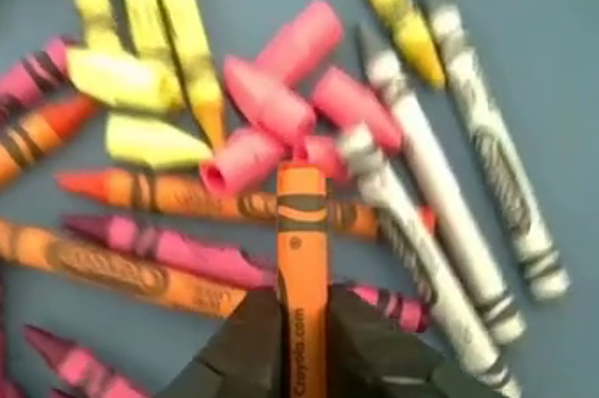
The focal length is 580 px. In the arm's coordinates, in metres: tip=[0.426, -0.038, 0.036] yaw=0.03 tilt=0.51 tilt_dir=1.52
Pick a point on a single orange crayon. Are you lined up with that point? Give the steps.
Single orange crayon: at (298, 324)
Going straight down, the gripper lands at: (281, 320)
Offset right in the picture: about -0.003 m
Offset up in the picture: about 0.000 m
Picture right, in the arm's axes = (cos(yaw), sin(yaw)) = (cos(0.03), sin(0.03)) = (1.000, 0.030)
Picture up, in the arm's axes = (-sin(yaw), cos(yaw)) = (-0.030, 1.000)
Move = offset right * picture right + offset up * picture up = -0.003 * (1.000, 0.030) + 0.000 * (-0.030, 1.000) = (-0.003, 0.000) m
Goal = tip + move = (0.426, -0.038) + (-0.003, 0.000) = (0.423, -0.038) m
Distance to move = sqrt((-0.003)^2 + 0.000^2) = 0.003 m
Lined up (within 0.02 m)? 0.003 < 0.02, so yes
